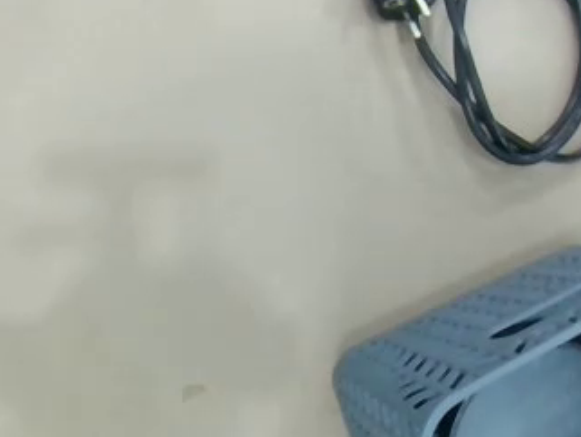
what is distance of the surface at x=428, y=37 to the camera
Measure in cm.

38.0 centimetres

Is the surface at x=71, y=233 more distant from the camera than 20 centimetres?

Yes

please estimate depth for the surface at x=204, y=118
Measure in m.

0.343 metres

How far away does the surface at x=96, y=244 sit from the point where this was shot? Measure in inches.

12.9 inches

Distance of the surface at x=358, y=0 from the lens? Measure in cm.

36.7 centimetres

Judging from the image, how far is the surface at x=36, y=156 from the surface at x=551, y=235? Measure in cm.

31.3 centimetres

